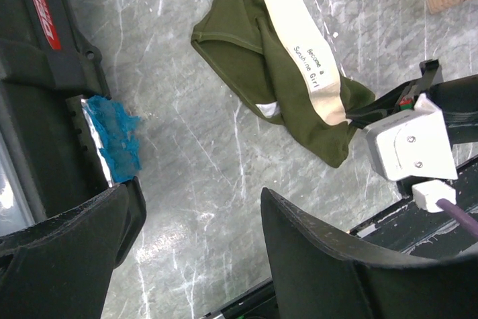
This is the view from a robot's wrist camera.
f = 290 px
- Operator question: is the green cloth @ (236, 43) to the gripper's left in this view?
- No
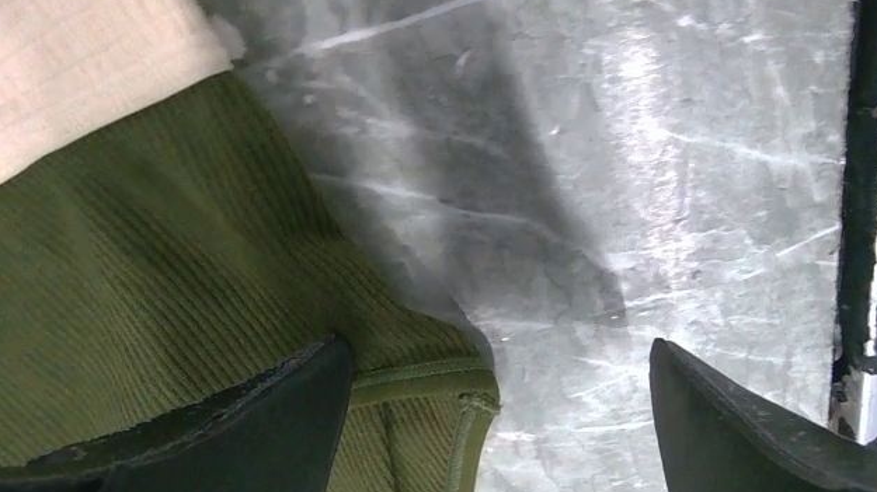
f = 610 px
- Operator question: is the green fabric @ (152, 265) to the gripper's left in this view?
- Yes
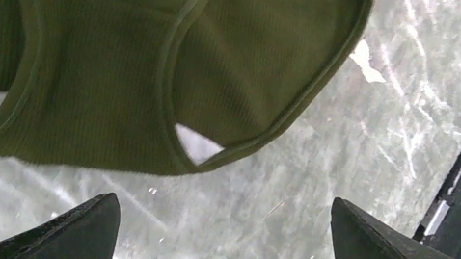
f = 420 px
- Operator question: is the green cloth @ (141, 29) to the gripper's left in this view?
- Yes
